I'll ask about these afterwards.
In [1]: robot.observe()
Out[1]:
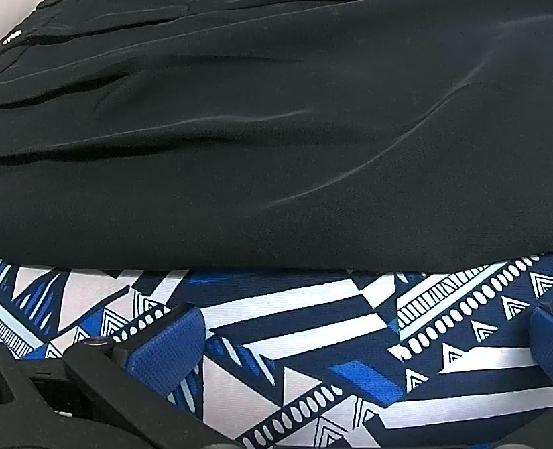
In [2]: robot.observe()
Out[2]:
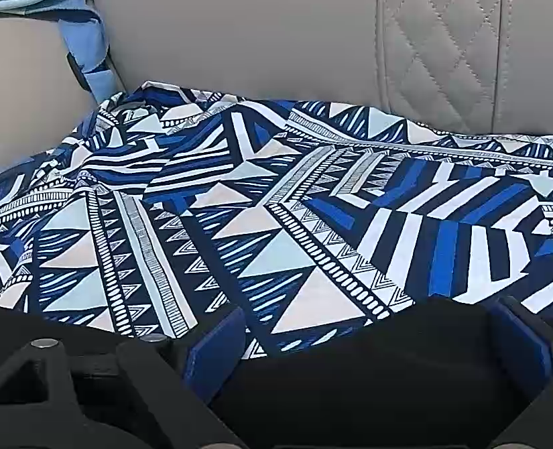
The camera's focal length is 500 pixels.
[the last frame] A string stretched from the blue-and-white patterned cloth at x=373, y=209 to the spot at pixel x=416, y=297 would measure 2.6 in.
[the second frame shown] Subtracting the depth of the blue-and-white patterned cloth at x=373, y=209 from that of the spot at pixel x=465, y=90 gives 3.1 in.
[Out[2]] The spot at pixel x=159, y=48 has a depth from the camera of 16.5 in.
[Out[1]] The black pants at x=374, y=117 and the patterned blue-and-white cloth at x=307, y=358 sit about 3.8 in from each other.
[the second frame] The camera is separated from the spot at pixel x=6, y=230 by 11.7 in.
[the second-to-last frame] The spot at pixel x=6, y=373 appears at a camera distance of 3.3 in.
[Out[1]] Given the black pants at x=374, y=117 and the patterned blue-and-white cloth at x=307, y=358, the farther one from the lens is the black pants.
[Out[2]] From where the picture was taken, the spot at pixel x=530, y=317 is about 4.4 in away.
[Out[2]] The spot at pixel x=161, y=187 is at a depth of 11.6 in.
